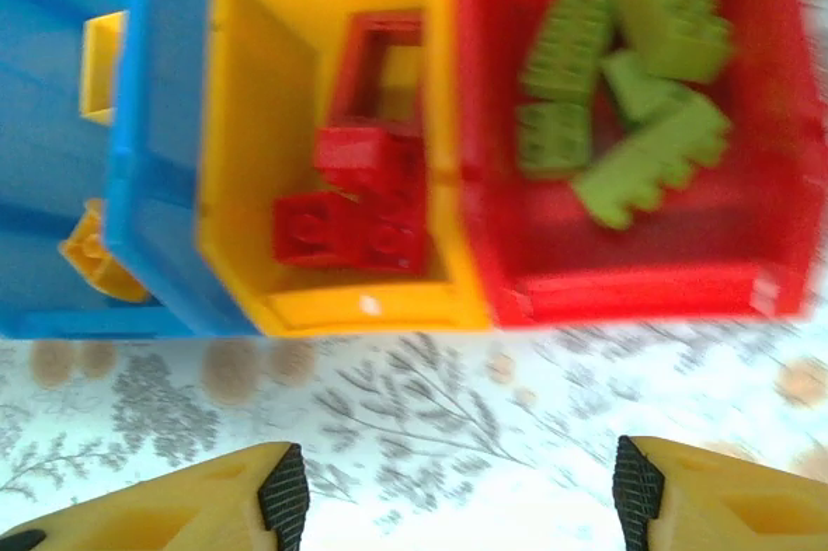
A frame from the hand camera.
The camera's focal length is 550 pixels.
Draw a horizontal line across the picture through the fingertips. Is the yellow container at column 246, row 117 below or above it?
above
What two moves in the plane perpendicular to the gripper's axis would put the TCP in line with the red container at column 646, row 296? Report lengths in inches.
3.0 right / 1.3 down
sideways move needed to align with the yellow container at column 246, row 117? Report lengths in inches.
3.9 left
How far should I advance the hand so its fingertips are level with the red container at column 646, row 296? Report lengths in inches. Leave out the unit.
4.6
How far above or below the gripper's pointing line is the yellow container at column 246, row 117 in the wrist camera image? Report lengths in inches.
0.8 up
